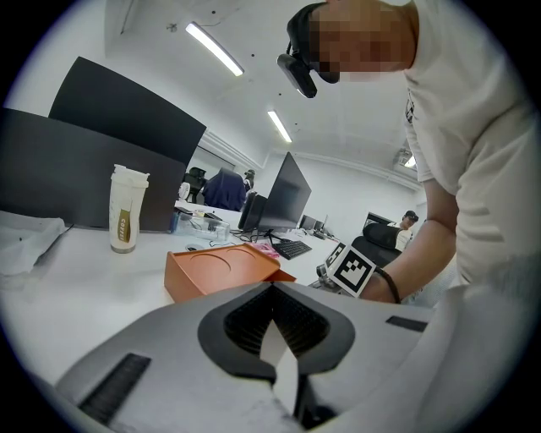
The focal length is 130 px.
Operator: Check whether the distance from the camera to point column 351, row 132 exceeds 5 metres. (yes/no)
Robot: No.
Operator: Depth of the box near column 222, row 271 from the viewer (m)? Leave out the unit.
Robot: 0.232
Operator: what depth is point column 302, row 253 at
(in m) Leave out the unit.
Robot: 0.799
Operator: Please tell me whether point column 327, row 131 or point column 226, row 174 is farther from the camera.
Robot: point column 327, row 131
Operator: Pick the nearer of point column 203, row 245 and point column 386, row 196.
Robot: point column 203, row 245
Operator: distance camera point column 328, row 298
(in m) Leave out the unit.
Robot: 0.071
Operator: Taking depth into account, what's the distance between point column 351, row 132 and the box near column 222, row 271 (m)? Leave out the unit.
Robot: 3.881
